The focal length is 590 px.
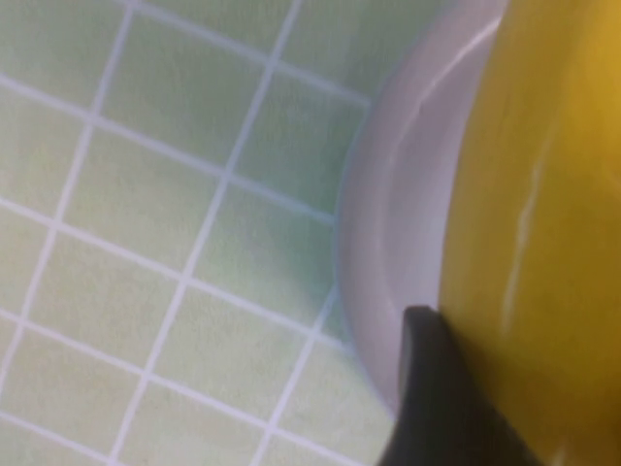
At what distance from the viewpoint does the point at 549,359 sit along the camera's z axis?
0.093 m

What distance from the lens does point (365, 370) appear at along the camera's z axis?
0.640 ft

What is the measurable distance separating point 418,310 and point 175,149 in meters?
0.114

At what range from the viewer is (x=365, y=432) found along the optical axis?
0.683ft

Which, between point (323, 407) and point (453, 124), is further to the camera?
point (323, 407)

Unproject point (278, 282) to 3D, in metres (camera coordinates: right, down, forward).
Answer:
(-0.010, 0.013, 0.202)

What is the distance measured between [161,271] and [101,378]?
4.7 cm

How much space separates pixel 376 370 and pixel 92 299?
10.3 centimetres

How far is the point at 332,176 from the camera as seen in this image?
0.635 ft

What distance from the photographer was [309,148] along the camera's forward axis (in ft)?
0.633

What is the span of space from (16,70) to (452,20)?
14.3 cm

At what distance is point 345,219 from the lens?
0.184m

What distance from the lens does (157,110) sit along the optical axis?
0.197 m

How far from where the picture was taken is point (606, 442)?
9.8cm

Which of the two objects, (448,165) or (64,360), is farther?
(64,360)

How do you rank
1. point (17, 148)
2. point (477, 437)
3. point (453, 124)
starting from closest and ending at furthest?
point (477, 437) < point (453, 124) < point (17, 148)

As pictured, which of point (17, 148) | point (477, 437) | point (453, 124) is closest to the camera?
point (477, 437)

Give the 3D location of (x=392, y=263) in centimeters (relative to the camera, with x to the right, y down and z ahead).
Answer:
(2.7, 0.6, 19.1)

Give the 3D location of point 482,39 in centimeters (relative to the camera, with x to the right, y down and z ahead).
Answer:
(5.2, -6.2, 17.8)

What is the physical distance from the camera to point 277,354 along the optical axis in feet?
0.678

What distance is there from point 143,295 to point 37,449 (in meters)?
0.076

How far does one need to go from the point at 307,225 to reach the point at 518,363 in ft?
0.368

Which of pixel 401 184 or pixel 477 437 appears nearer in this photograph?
pixel 477 437
